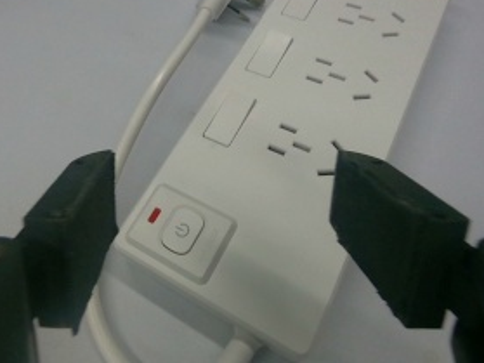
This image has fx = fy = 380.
**Looking at a transparency of this image from its reverse side, is the power strip at pixel (335, 110) to the right or left?**
left

**Would pulling the power button at pixel (184, 233) toward the power strip at pixel (335, 110) mean dragging it to the right in the image?**
yes

